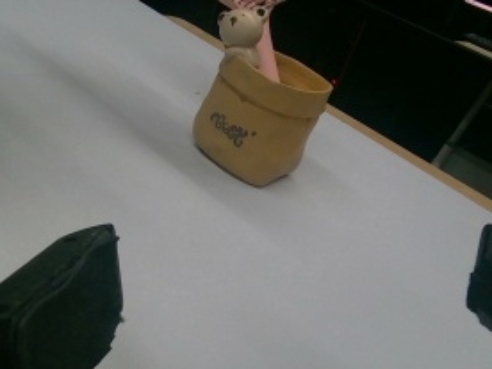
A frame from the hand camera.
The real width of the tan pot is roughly 8 centimeters.
